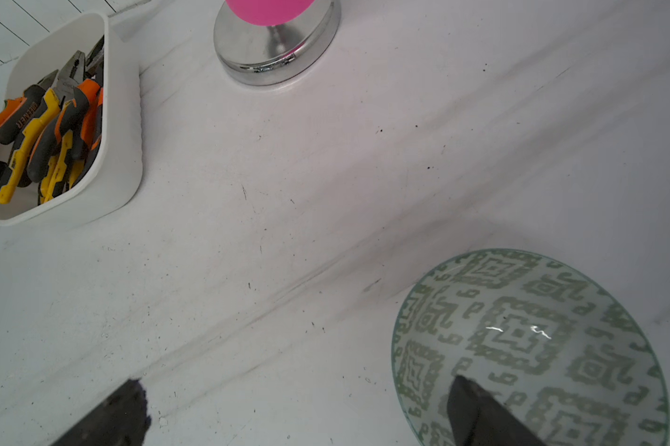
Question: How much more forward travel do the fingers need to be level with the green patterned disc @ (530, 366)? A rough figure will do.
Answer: 3 in

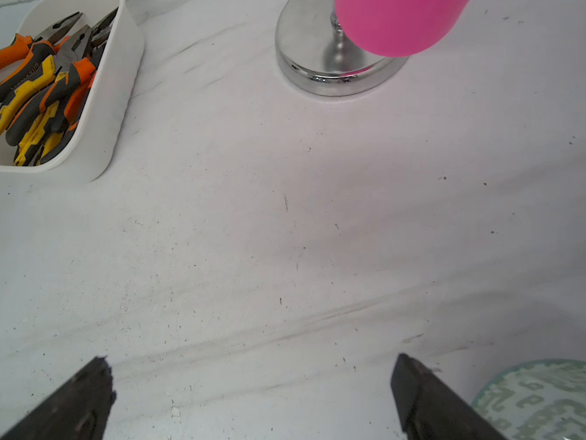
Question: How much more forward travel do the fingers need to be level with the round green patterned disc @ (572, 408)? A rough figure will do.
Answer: 2 in

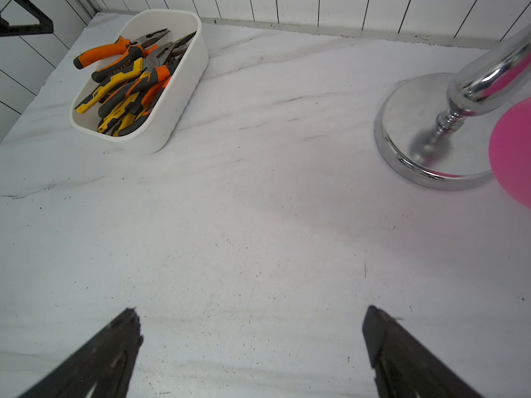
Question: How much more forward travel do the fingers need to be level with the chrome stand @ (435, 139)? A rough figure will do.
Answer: 8 in

